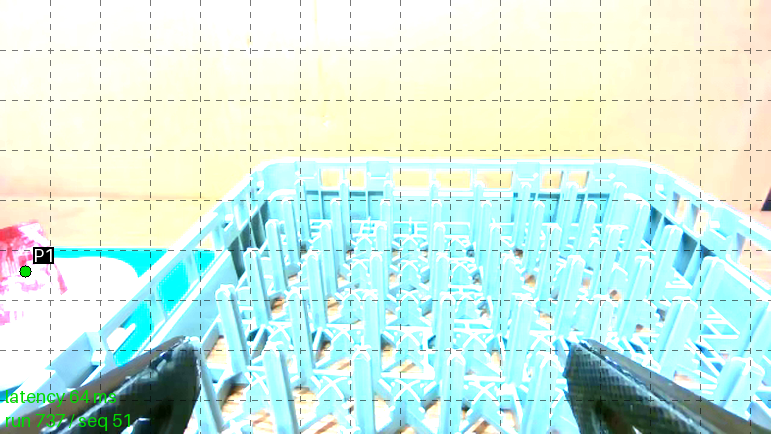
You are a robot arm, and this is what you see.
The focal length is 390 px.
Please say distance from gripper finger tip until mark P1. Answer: 43cm
